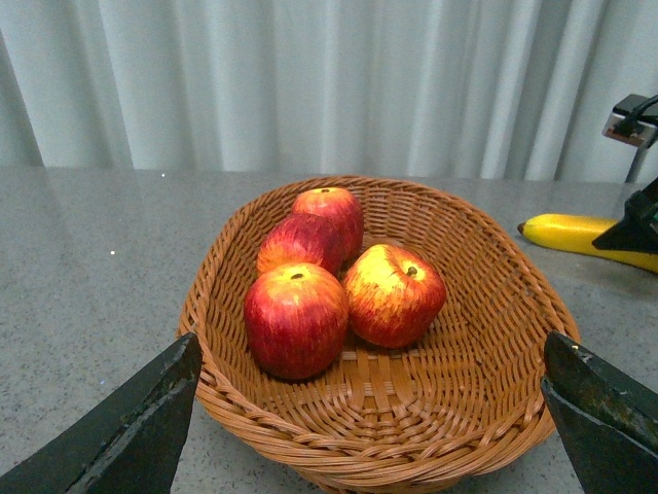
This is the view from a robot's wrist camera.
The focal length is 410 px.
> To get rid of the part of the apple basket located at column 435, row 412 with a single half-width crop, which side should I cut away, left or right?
right
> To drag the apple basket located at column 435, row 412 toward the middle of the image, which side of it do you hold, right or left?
left
